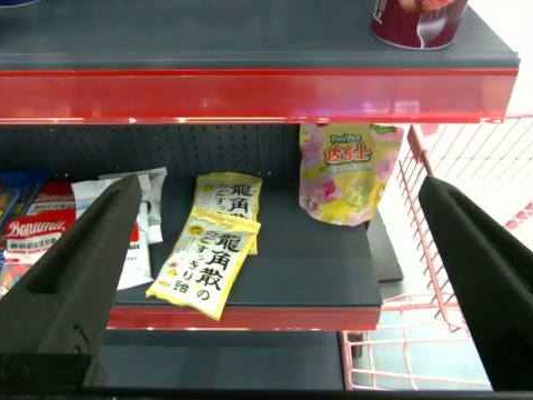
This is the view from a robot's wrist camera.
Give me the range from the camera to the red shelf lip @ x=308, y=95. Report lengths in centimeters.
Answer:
Roughly 28.1 cm.
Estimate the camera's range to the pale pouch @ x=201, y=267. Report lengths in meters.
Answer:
Roughly 0.613 m.
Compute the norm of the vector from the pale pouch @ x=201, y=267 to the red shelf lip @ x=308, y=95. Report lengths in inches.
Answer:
Roughly 15.8 in.
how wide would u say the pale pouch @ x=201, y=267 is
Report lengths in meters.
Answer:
Roughly 0.119 m.
